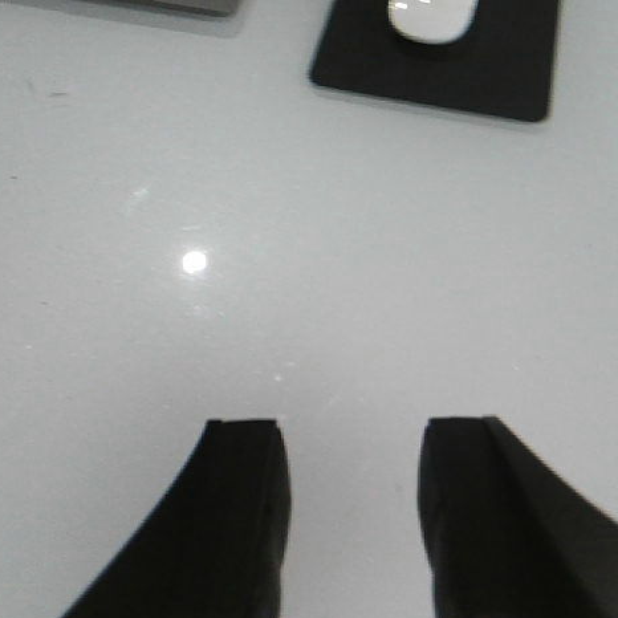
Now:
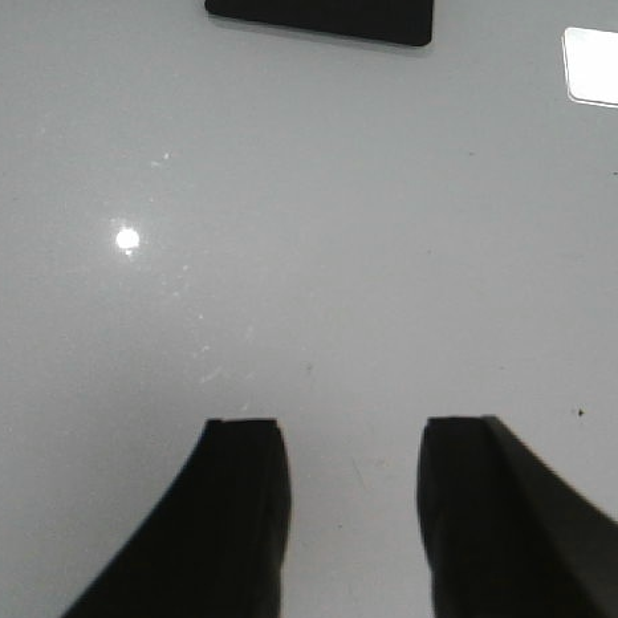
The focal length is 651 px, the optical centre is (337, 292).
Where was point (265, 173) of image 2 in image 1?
[366, 261]
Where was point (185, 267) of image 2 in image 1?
[277, 365]
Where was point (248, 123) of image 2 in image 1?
[349, 205]
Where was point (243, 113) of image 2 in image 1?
[343, 193]
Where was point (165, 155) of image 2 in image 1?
[260, 238]
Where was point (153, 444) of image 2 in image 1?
hidden
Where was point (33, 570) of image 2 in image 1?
out of view
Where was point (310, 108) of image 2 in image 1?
[415, 189]
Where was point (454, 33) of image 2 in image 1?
[573, 109]
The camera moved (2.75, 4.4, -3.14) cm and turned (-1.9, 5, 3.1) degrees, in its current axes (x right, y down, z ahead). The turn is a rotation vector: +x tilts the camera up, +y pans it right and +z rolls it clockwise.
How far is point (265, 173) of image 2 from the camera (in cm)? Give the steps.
Match in image 1: (366, 261)
Lens distortion: small
Corrected for the turn = (366, 261) rotated by (1.9, -5, -3.1) degrees = (307, 239)
Disparity in y = 239 - 173 = 66 px
Pixels from centre = 239 - 292 = -53 px
Depth = (focal length * move down - pixels from centre * move ahead) / disparity = (651 * 4.4 - (-53) * (-3.14)) / 66 = (2864.4 - 166.42) / 66 = 2697.98 / 66 = 40.9 cm
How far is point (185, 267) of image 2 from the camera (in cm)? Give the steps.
Match in image 1: (277, 365)
Lens distortion: small
Corrected for the turn = (277, 365) rotated by (1.9, -5, -3.1) degrees = (223, 349)
Disparity in y = 349 - 267 = 82 px
Pixels from centre = 349 - 292 = 57 px
Depth = (focal length * move down - pixels from centre * move ahead) / disparity = (651 * 4.4 - 57 * (-3.14)) / 82 = (2864.4 - (-178.98)) / 82 = 3043.38 / 82 = 37.1 cm
